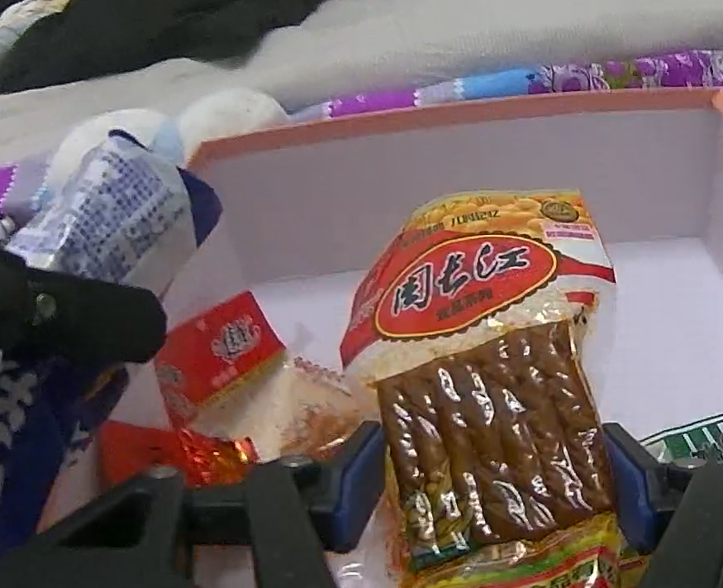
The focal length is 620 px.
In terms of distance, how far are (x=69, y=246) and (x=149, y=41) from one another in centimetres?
68.8

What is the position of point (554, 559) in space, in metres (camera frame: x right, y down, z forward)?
(0.037, 0.054, 0.110)

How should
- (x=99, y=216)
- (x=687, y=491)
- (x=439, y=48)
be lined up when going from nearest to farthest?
(x=687, y=491), (x=99, y=216), (x=439, y=48)

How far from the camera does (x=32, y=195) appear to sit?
56.0cm

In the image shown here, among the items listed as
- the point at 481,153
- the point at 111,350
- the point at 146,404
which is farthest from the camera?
the point at 481,153

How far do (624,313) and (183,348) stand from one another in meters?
0.259

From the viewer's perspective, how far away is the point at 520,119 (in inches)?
13.66

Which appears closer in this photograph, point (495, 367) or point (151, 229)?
point (495, 367)

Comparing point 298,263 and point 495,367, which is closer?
point 495,367

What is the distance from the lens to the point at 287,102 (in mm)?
575

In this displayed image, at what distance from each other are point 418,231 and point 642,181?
0.254 meters

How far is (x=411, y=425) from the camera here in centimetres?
13.7

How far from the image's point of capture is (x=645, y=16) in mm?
569

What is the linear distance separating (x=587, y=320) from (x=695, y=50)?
0.597 m

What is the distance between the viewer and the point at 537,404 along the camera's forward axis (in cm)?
12.8

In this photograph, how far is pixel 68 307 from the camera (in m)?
0.116

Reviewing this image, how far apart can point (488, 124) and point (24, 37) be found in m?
0.800

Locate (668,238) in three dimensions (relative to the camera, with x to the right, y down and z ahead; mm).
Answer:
(212, -39, 386)

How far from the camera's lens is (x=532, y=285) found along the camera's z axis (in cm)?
14.7

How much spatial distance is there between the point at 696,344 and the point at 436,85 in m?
0.358

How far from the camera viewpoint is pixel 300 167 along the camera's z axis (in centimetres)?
37.7

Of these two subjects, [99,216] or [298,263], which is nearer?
[99,216]

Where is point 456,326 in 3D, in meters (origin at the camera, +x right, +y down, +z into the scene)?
(0.023, 0.008, 0.148)
